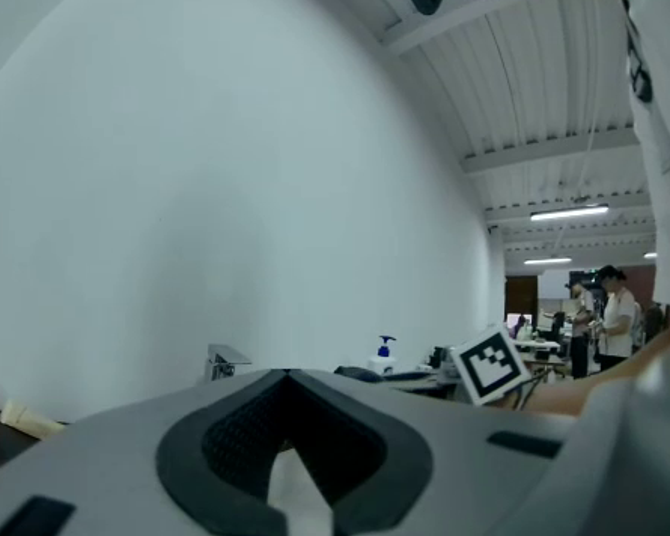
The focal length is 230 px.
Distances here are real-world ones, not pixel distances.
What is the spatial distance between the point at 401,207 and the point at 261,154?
73.7 centimetres

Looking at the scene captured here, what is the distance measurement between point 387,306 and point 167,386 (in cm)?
78.7

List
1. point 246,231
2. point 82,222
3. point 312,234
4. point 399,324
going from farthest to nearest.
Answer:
point 399,324 > point 312,234 > point 246,231 > point 82,222

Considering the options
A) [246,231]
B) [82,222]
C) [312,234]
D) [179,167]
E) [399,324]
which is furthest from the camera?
[399,324]

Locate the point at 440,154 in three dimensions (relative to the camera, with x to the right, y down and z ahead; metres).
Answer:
(0.889, -0.900, 1.718)

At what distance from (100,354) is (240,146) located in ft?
1.644

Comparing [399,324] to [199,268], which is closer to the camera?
[199,268]

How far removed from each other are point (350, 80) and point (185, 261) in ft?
3.135

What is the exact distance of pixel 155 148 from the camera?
30.0cm

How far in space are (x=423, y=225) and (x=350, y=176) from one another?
2.251 ft

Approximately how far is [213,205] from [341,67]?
842mm

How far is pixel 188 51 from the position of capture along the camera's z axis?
1.035 ft

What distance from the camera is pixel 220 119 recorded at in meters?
0.395

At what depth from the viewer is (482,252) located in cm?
316.3

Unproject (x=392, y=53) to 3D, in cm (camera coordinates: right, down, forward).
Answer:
(49.3, -149.9, 126.1)

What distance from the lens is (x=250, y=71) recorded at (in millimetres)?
445

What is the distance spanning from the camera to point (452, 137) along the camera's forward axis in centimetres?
236.3

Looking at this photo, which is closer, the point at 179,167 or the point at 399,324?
the point at 179,167

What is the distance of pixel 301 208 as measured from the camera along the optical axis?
57.6 centimetres

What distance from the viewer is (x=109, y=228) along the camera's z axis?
0.822ft

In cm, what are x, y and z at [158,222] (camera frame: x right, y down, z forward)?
(-30.5, -8.0, 31.5)

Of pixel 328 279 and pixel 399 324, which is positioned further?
pixel 399 324

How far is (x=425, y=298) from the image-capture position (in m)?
1.256
